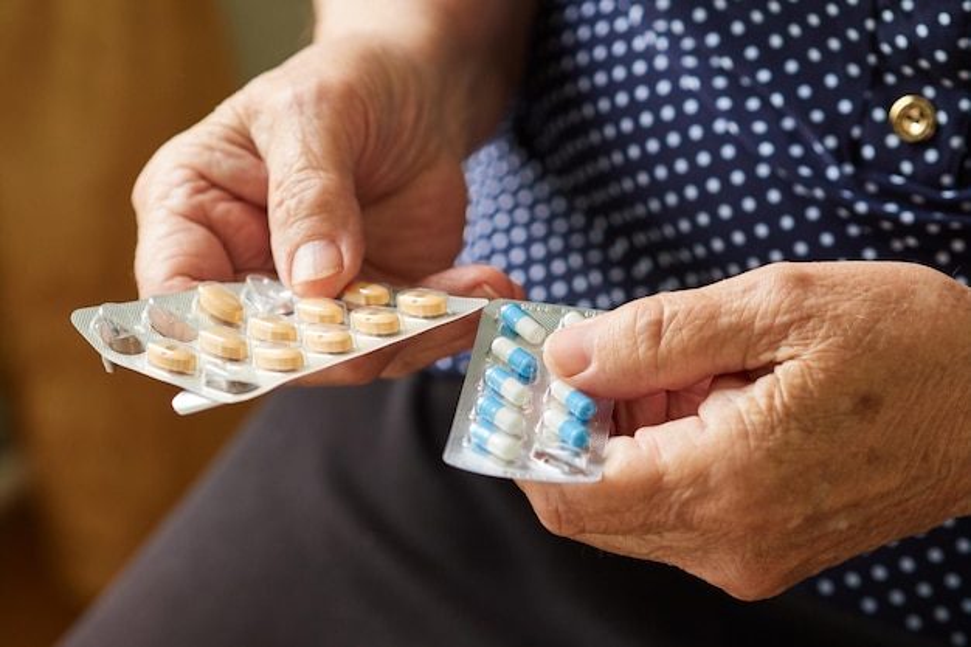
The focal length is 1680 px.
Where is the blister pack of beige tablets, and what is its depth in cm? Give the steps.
Pixel: (258, 332)
Opposite edges: (96, 348), (484, 304)
Apparent size = sqrt((484 - 96)^2 + (348 - 304)^2) = 390 px
Actual size ≈ 10.8 cm
Depth = focal length * actual size / apparent size = 1680 * 10.8 / 390 = 46.5 cm
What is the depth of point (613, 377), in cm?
42.5
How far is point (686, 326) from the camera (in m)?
0.418
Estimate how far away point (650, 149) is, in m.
0.532
